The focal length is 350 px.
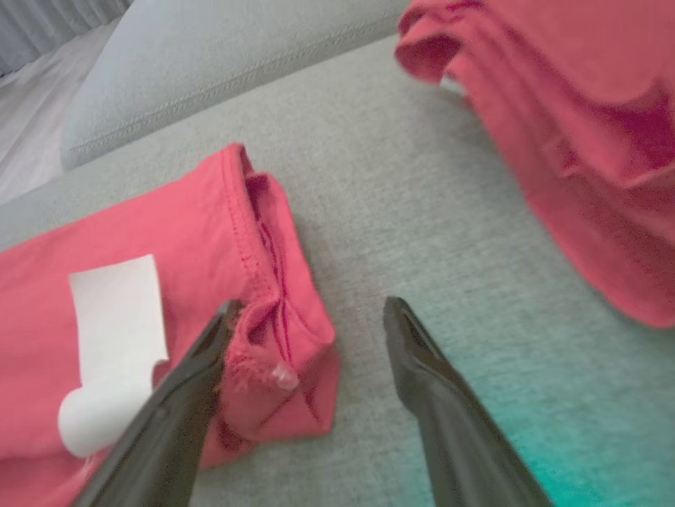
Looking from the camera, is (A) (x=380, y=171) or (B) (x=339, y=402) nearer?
(B) (x=339, y=402)

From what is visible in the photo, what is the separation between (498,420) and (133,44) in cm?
61.3

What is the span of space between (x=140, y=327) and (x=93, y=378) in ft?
0.06

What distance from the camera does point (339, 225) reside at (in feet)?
0.43

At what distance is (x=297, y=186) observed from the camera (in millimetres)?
150

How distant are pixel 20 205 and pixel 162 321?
0.23 meters

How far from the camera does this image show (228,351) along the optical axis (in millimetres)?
84

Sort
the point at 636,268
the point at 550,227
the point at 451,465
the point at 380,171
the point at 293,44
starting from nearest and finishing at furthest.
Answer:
the point at 451,465
the point at 636,268
the point at 550,227
the point at 380,171
the point at 293,44

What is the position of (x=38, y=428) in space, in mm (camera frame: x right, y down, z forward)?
(-84, 49, 85)

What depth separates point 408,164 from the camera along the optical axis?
144 mm

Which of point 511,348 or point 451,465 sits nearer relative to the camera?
point 451,465

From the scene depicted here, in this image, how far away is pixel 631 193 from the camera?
0.08 meters

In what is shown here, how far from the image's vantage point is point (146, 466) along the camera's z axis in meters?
0.06

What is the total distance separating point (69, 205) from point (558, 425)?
0.851ft

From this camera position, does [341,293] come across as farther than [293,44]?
No

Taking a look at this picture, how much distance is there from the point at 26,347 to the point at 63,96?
2314 millimetres

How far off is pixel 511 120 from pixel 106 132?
43.7 cm

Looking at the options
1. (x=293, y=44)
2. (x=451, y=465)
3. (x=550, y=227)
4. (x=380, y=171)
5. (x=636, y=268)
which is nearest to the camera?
(x=451, y=465)

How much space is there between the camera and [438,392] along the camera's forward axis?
0.07m

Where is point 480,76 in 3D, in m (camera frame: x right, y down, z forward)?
(0.040, -0.050, 0.104)

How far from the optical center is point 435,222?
12.2 centimetres

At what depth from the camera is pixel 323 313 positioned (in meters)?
0.09

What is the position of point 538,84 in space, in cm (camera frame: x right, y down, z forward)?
(5.1, -4.3, 9.4)
